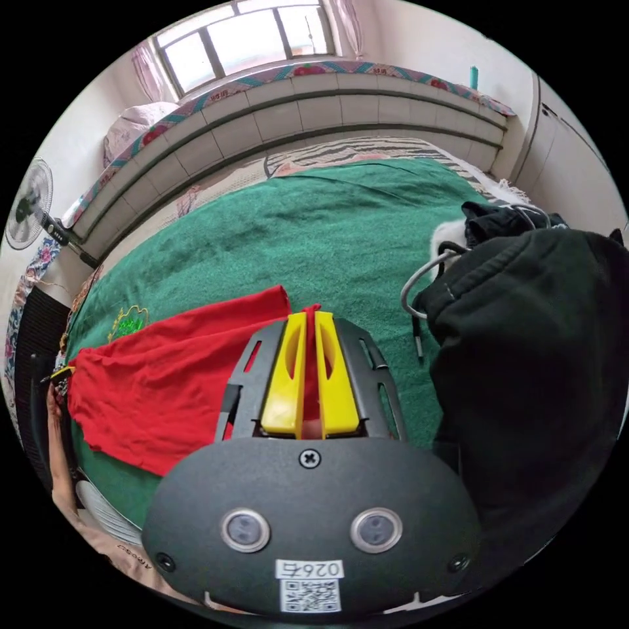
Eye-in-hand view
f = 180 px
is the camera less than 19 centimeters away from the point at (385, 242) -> No.
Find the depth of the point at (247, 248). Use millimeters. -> 335 millimeters.
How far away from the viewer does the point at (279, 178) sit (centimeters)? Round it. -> 40 centimeters.
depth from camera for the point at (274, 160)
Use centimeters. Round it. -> 50 centimeters.
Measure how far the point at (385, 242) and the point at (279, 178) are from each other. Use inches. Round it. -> 13 inches.
